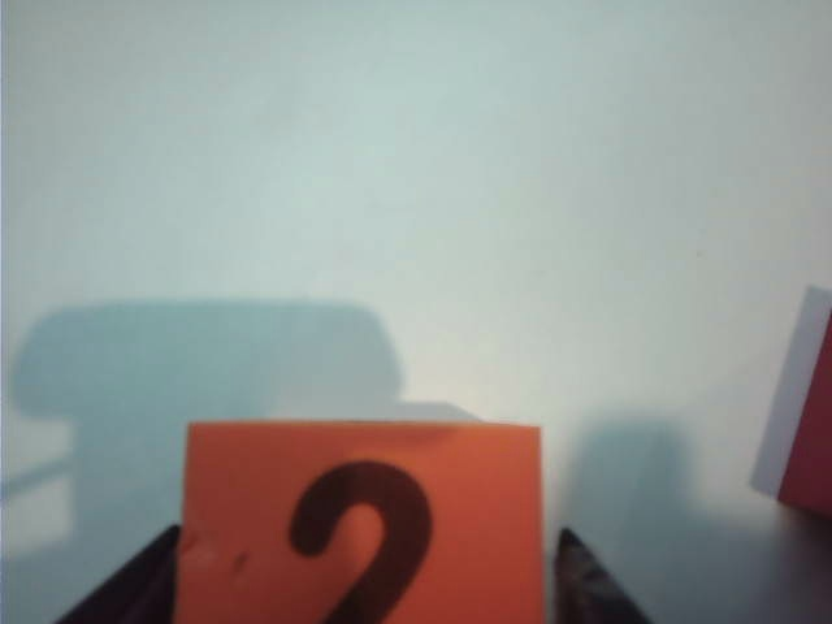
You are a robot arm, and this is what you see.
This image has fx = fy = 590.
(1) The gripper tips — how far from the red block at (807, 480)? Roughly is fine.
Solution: roughly 0.10 m
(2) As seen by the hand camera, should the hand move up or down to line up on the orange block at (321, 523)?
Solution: up
